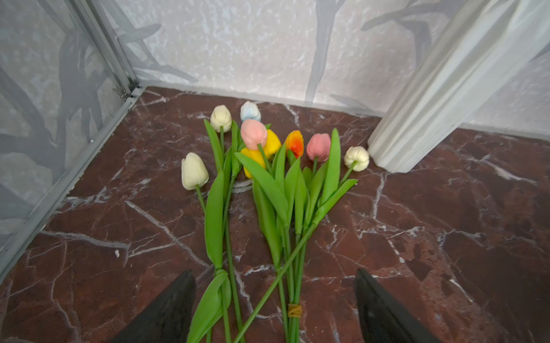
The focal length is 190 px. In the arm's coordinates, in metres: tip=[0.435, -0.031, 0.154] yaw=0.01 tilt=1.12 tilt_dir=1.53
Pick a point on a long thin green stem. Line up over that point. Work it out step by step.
Long thin green stem: pixel (197, 188)
Where the gripper would land: (260, 306)
Error right in the picture ≈ -0.087 m
Error up in the picture ≈ 0.122 m
Picture right, in the arm's axes = (cos(yaw), sin(yaw)) = (cos(0.01), sin(0.01)) = (1.000, 0.010)
Picture up, in the arm's axes = (-sin(yaw), cos(yaw)) = (-0.010, 1.000)
Move = error right × picture right + error up × picture up = -0.087 × (1.000, 0.010) + 0.122 × (-0.010, 1.000) = (-0.088, 0.121) m
New position = tip + move = (0.435, -0.031) + (-0.088, 0.121) = (0.347, 0.090) m
Distance to move = √((-0.088)² + 0.121²) = 0.150 m
Lined up before the move (within 0.02 m)? 0.150 ≥ 0.02, so no
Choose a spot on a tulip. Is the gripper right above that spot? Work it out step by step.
Tulip: pixel (220, 118)
Where the gripper would land: (260, 306)
Error right in the picture ≈ -0.073 m
Error up in the picture ≈ 0.237 m
Picture right, in the arm's axes = (cos(yaw), sin(yaw)) = (cos(0.01), sin(0.01)) = (1.000, 0.010)
Picture up, in the arm's axes = (-sin(yaw), cos(yaw)) = (-0.010, 1.000)
Move = error right × picture right + error up × picture up = -0.073 × (1.000, 0.010) + 0.237 × (-0.010, 1.000) = (-0.075, 0.236) m
New position = tip + move = (0.435, -0.031) + (-0.075, 0.236) = (0.360, 0.205) m
Distance to move = √((-0.075)² + 0.236²) = 0.248 m
Lined up (within 0.02 m)? 0.248 ≥ 0.02, so no
